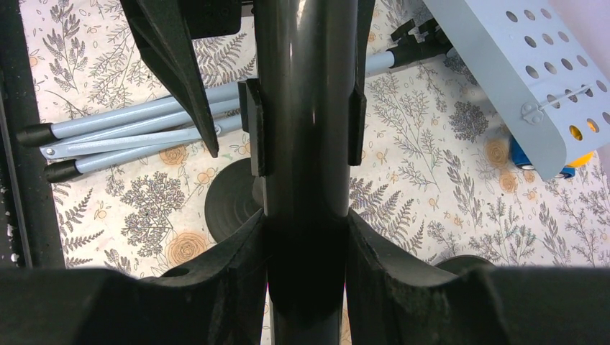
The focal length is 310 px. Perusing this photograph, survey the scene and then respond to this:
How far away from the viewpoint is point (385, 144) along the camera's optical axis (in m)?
0.39

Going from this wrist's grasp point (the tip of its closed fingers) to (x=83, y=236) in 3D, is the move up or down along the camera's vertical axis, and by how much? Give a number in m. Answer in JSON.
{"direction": "down", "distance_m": 0.040}

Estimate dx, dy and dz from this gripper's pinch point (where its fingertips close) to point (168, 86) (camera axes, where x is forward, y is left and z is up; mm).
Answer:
(19, 75, 67)

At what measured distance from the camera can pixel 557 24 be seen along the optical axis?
443 mm

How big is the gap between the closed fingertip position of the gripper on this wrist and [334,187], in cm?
4.4

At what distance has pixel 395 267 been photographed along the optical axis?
77mm

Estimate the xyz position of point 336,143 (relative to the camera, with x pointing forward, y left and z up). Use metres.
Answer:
(0.104, -0.009, 0.011)

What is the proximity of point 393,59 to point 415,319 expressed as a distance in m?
0.37

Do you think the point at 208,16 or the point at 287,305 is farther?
the point at 208,16

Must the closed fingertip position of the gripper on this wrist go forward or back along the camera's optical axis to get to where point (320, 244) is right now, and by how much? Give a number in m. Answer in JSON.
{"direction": "back", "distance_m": 0.037}

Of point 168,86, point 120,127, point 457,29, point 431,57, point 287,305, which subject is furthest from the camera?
point 431,57

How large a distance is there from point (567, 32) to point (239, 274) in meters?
0.58

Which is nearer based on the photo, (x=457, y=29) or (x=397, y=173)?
(x=457, y=29)

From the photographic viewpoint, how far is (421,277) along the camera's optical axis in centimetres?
6.6

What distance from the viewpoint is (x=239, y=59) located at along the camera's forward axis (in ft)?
1.20

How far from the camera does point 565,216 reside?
1.415 feet

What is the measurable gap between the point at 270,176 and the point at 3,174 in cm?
33.2

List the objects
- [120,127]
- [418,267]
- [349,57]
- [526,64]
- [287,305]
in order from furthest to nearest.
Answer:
[526,64]
[120,127]
[287,305]
[349,57]
[418,267]

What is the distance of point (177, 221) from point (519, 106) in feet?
1.17

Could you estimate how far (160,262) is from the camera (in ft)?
1.01

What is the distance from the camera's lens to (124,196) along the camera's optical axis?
1.023ft

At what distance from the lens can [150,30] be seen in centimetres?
15.4

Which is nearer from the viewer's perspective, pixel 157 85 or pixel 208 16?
pixel 208 16

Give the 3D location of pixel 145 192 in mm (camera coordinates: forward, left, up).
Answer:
(317, 166, -17)

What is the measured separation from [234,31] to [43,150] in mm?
216

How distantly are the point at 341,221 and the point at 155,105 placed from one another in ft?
0.81

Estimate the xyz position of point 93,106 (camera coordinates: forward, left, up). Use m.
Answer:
(0.320, 0.223, 0.072)
